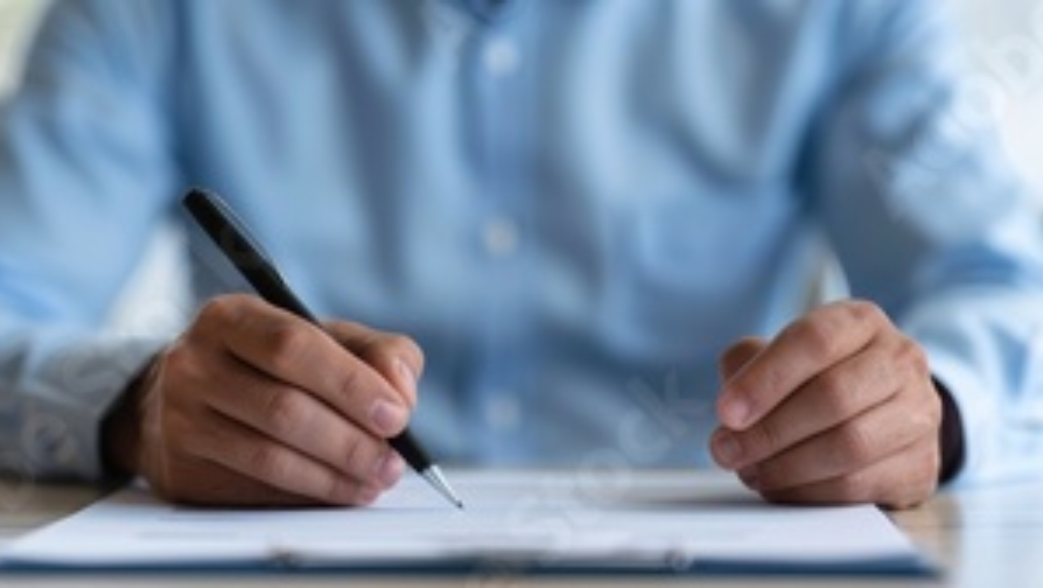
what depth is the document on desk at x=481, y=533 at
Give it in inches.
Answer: approx. 40.9 inches
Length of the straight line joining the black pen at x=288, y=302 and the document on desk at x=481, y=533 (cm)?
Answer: approx. 14.5 centimetres
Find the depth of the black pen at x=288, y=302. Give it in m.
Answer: approx. 1.146 metres
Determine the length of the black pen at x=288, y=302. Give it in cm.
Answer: approx. 14.0 centimetres
